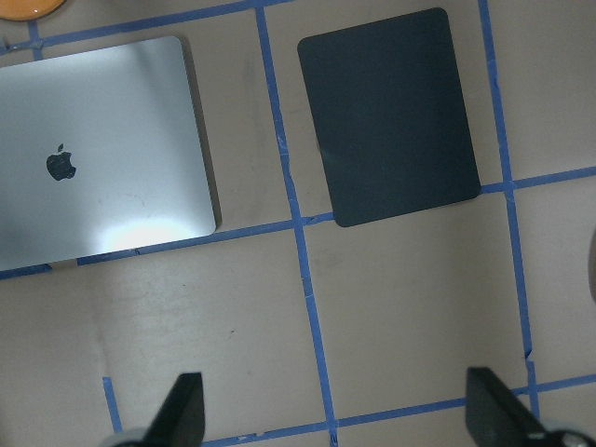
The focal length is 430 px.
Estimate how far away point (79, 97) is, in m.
0.46
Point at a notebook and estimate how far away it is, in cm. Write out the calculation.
Pixel: (92, 149)
Endpoints: (73, 55), (110, 251)
Size in the image = √((110 − 73)² + (251 − 55)²) = 199 px
True size ≈ 21.5 cm
Distance = focal length × true size ÷ size in the image = 430 × 21.5 ÷ 199 = 46.5 cm
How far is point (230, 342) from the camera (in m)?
0.50
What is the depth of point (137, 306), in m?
0.49
